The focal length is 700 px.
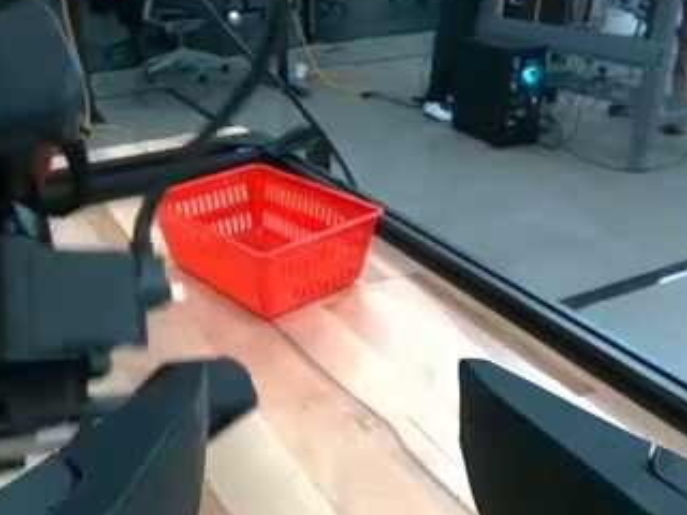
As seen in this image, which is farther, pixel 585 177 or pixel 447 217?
pixel 585 177

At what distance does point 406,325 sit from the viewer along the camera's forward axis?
1.535 ft

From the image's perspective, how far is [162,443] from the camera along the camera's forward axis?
77 millimetres

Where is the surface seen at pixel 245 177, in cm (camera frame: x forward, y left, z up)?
(58.6, 8.3, 6.7)

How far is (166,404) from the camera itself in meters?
0.086

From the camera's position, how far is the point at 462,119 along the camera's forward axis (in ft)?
12.208

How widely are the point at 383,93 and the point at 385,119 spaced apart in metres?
0.441

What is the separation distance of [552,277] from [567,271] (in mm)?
81

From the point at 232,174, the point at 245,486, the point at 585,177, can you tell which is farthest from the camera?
the point at 585,177

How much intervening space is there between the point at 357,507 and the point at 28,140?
216 mm

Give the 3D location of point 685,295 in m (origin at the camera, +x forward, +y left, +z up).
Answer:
(2.244, -1.048, -0.118)

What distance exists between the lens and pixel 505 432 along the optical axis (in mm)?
89

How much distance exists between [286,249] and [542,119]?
10.995 ft

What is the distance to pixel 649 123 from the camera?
3.329 meters

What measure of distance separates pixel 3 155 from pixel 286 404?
225 mm

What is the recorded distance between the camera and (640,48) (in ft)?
10.884

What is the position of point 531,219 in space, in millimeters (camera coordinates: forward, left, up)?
(2764, -713, 142)

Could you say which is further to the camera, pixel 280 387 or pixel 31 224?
pixel 280 387

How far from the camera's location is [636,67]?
11.795ft

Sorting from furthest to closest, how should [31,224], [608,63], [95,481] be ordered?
[608,63]
[31,224]
[95,481]

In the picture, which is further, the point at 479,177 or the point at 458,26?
the point at 458,26

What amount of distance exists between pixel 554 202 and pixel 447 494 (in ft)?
8.957

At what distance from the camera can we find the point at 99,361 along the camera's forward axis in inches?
9.62
